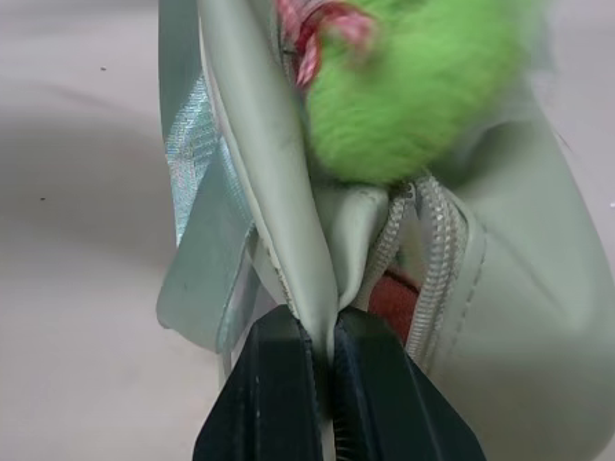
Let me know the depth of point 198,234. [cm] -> 13.5 centimeters
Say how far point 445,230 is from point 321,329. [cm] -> 3.1 centimeters
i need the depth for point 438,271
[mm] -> 102 millimeters
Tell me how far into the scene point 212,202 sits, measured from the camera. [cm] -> 12.9 centimeters
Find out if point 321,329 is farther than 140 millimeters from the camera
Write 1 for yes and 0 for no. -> 0
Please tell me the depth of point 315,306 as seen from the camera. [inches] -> 3.4 inches
